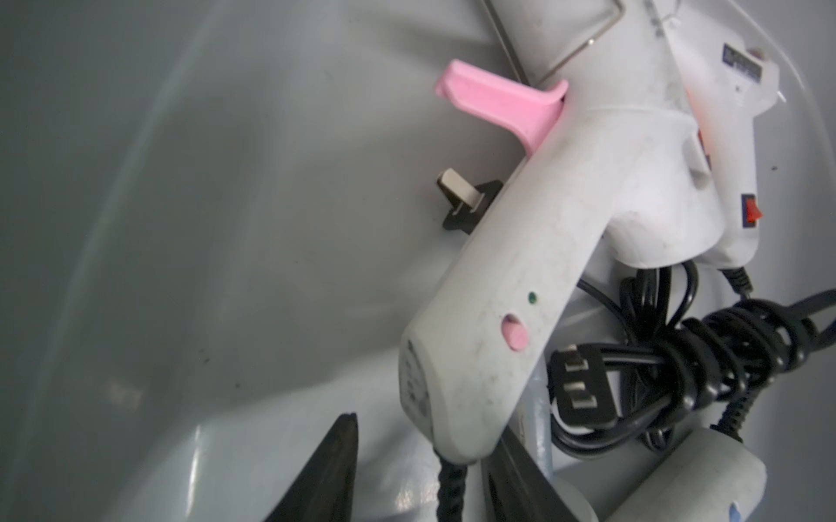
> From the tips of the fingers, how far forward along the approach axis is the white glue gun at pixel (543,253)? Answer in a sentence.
For the fingertips to be even with the white glue gun at pixel (543,253), the arm must advance 12 millimetres.
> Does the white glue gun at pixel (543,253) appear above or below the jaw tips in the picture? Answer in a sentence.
In the picture, the white glue gun at pixel (543,253) is above the jaw tips.
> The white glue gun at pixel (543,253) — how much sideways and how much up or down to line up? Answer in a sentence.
The alignment correction needed for the white glue gun at pixel (543,253) in the end effector's frame is 35 millimetres to the right and 52 millimetres up.
